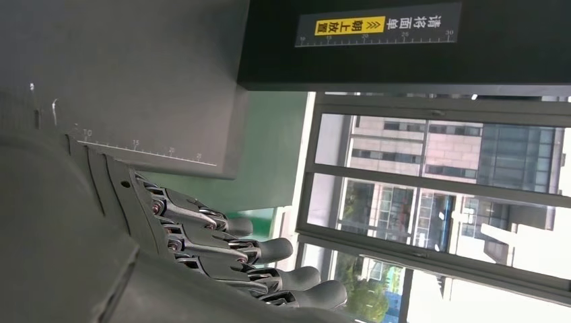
depth to the point at column 224, row 77:
422 mm
the point at column 337, row 64 depth beyond the point at column 29, row 67:
161 mm
sensor-to-point at column 147, row 99 distance:
317 mm
